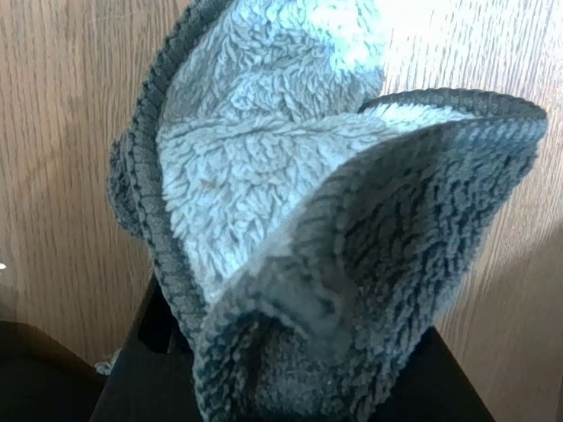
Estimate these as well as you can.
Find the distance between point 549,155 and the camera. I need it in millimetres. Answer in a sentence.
The distance from the camera to point 549,155 is 550mm.
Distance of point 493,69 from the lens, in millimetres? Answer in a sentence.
Point 493,69 has a depth from the camera of 497mm.
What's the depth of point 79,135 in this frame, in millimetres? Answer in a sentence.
The distance from the camera to point 79,135 is 464mm.
